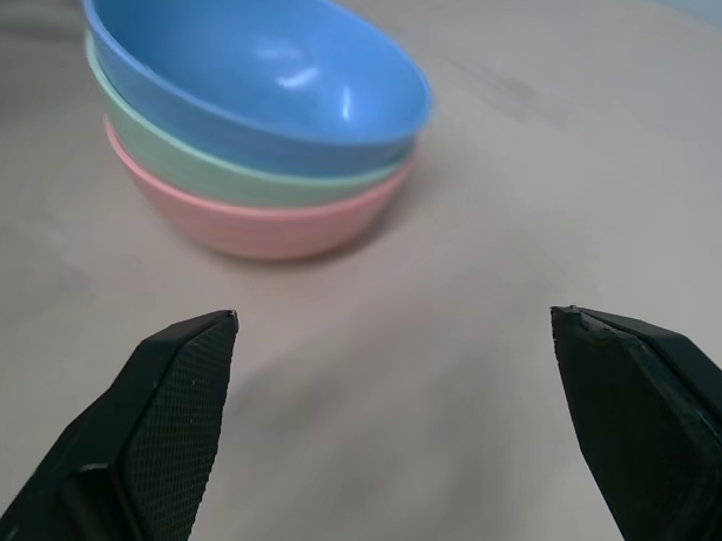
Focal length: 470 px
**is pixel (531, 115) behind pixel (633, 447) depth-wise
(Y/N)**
Y.

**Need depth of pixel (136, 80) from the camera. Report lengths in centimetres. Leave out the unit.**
15.1

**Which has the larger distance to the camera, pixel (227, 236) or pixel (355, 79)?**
pixel (355, 79)

